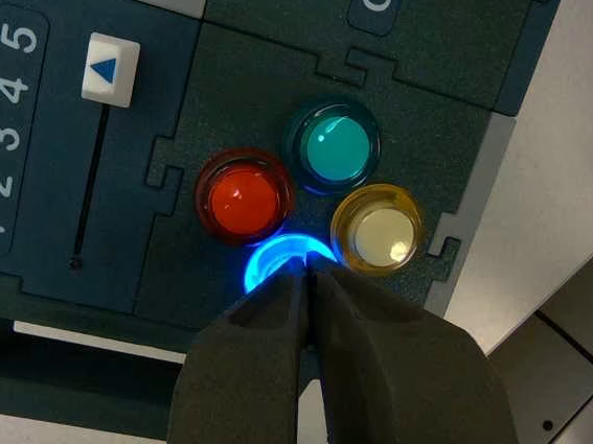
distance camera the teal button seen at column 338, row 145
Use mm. 141 mm
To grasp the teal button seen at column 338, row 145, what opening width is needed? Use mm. 20 mm
